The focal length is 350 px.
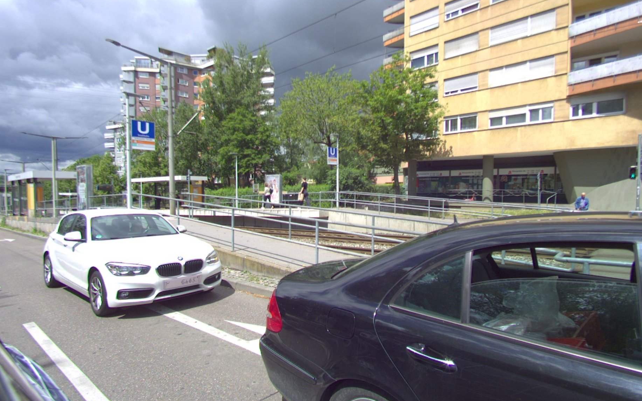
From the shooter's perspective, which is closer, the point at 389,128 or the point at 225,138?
the point at 389,128

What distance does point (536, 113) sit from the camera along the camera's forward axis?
22.8m

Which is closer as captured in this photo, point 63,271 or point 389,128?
point 63,271

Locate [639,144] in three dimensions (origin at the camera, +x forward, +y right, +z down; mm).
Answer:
(20189, 17997, -3061)

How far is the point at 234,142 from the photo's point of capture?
5232 cm

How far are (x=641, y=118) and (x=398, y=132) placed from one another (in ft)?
44.1

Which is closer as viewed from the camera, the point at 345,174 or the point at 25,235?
the point at 25,235

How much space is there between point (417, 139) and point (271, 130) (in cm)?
3327

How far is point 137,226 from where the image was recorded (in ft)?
21.5

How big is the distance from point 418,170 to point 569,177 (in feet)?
37.8

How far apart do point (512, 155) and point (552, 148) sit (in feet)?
13.2

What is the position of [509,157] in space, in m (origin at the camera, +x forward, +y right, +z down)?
(27.15, 14.48, -3.21)

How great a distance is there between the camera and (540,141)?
22.4 m

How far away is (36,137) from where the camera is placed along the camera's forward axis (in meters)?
39.0

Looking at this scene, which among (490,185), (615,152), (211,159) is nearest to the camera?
(615,152)

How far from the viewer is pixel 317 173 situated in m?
47.5

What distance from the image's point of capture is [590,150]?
71.4 ft

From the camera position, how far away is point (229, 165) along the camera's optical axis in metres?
49.8

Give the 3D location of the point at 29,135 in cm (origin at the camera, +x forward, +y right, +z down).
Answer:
(3861, -3276, -712)

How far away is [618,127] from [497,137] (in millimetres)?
6273

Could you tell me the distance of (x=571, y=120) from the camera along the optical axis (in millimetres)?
21316

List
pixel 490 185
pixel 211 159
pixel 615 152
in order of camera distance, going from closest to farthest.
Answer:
pixel 615 152 → pixel 490 185 → pixel 211 159

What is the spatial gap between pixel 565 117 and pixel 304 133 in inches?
934
